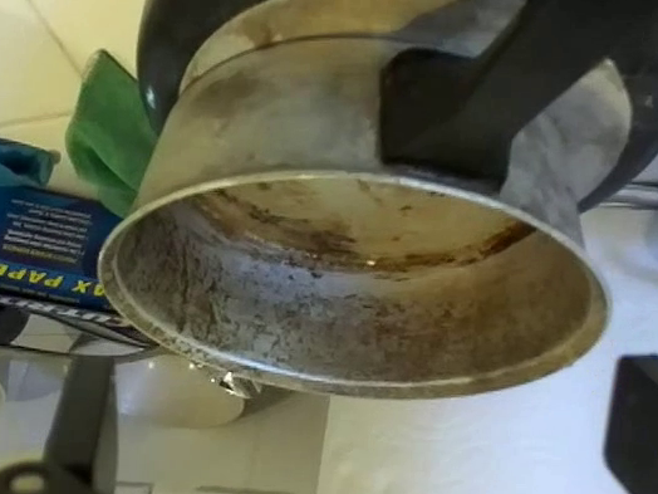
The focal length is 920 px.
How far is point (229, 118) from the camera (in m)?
0.259
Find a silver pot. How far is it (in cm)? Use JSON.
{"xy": [337, 273], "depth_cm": 37.5}
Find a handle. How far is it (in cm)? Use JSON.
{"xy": [460, 103], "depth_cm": 21.0}
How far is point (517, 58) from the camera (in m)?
0.191
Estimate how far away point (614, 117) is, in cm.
27.7
